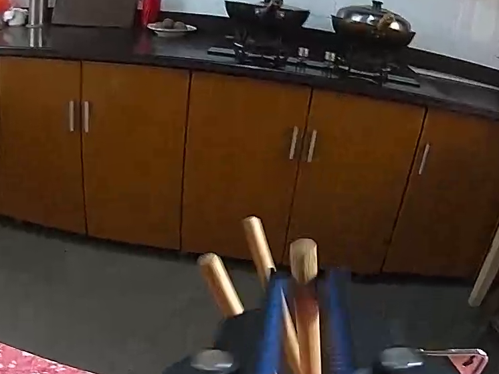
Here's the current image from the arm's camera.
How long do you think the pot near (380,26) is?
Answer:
Looks like 0.28 m.
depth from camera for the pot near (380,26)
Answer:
Around 1.35 m.
